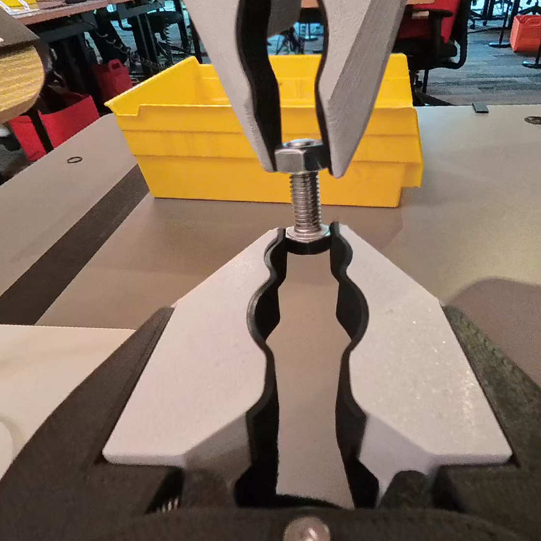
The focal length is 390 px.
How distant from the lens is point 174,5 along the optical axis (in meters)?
4.21

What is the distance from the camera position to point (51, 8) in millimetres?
2231

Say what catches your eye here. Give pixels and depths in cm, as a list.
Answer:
- grey table (500, 208): 36.5 cm
- bolt (305, 203): 12.5 cm
- yellow bin (197, 127): 36.8 cm

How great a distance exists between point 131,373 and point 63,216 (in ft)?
1.32

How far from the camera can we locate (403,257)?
32.2 cm

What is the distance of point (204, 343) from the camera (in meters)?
0.09

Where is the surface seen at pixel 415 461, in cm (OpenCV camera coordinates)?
(2.4, 3.1, 6.1)

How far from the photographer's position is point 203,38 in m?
0.12

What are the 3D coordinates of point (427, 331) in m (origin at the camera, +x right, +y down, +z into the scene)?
(0.035, 0.014, 0.084)

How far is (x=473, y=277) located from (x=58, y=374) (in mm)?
298

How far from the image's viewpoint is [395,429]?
6.5 cm

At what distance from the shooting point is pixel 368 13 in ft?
0.30

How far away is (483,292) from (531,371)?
0.233 feet

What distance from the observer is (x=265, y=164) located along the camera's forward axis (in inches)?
5.08
